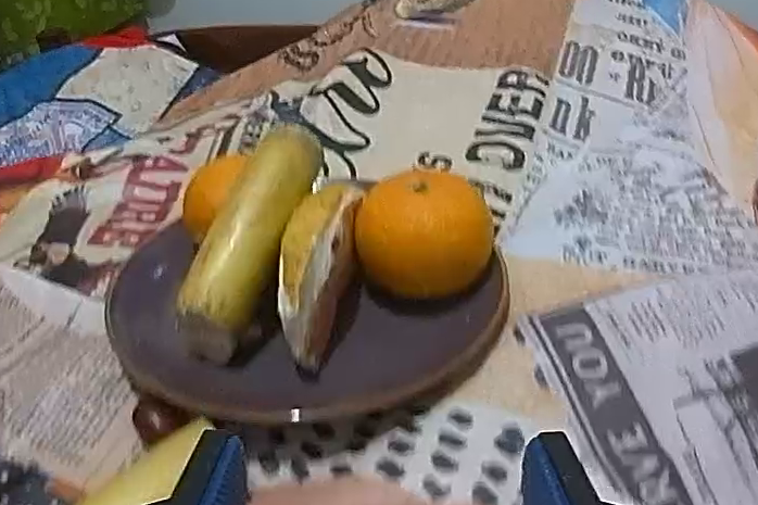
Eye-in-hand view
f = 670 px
Left/right direction to push the dark round plate at (395, 353) to the newspaper-print cloth at (745, 328): right.
Toward the newspaper-print cloth at (745, 328), the small orange at (426, 230) must move in the image in this vertical direction: down.
Horizontal move in the image needed to bring the small orange at (426, 230) to the newspaper-print cloth at (745, 328): right.
Toward the small orange at (426, 230), the dark round plate at (395, 353) must move in the image in this vertical direction: up.
